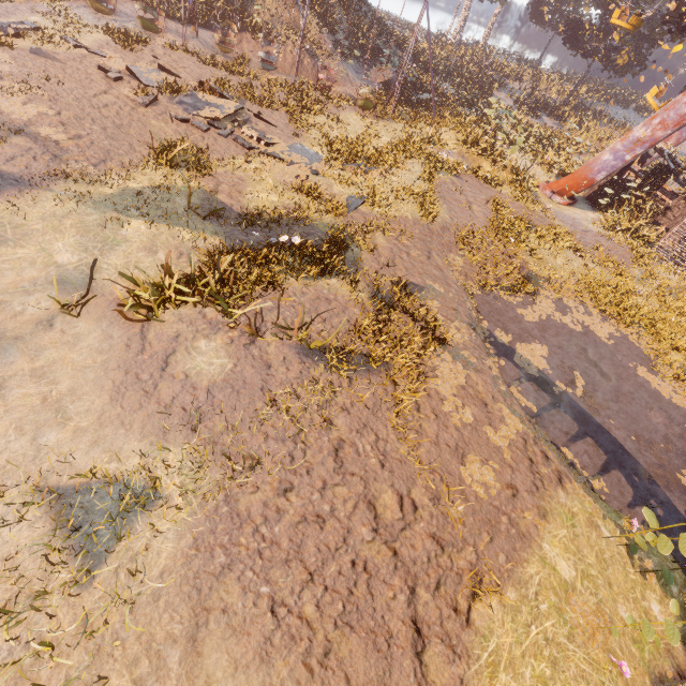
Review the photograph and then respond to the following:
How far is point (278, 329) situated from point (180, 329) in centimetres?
193

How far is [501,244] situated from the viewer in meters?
13.6

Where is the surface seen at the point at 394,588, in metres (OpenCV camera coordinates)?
(0.76, 3.59, 5.01)

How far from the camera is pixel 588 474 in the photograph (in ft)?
26.8

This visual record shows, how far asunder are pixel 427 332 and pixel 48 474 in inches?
292

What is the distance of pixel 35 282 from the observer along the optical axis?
645 cm

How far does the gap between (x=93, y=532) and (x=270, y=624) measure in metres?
2.54

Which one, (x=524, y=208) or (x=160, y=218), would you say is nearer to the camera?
(x=160, y=218)

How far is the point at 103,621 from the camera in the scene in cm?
398

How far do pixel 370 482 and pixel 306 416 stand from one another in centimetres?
162

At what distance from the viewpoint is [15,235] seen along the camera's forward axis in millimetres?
7039

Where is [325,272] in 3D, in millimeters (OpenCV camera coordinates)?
(-470, -1866, 9117)

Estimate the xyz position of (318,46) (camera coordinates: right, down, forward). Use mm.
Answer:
(-1682, -20670, 23922)

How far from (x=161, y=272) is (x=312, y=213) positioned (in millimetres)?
5542

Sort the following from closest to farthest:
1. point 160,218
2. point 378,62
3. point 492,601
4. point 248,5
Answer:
point 492,601 → point 160,218 → point 248,5 → point 378,62

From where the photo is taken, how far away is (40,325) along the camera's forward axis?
5.98 metres

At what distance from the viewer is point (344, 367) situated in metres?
7.21

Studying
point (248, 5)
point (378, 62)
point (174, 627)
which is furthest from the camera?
point (378, 62)

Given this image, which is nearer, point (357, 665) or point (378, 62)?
point (357, 665)

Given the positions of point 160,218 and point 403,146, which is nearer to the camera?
point 160,218

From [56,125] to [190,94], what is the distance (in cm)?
651

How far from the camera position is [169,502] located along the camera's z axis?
193 inches

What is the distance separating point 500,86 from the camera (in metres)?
37.8
